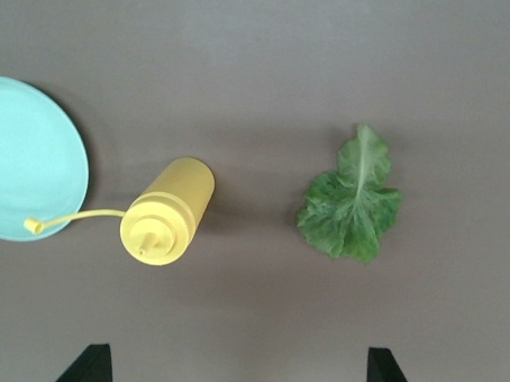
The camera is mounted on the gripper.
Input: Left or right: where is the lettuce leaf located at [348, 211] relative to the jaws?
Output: Right.
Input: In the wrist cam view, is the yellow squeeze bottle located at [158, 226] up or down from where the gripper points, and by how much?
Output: Up: 0.013 m.
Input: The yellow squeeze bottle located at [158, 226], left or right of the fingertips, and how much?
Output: Left: 0.084 m.
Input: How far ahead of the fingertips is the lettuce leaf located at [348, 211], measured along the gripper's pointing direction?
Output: 0.362 m.
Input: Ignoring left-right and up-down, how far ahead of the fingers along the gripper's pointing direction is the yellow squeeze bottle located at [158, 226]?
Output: 0.211 m.
